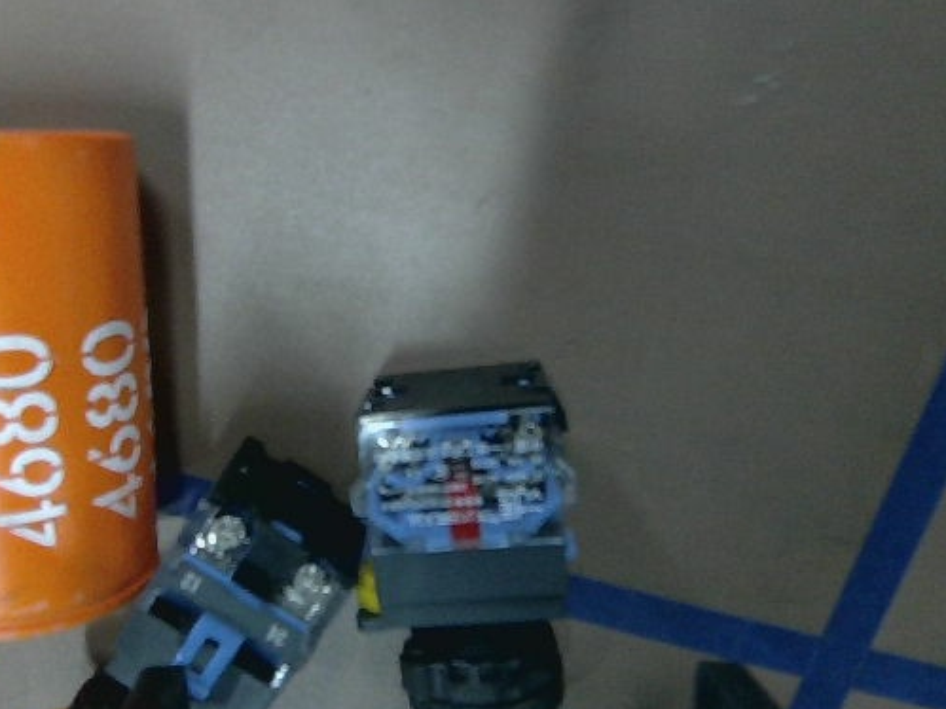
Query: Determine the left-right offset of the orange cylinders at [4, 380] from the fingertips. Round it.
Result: 3 in left.
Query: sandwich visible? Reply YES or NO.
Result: NO.
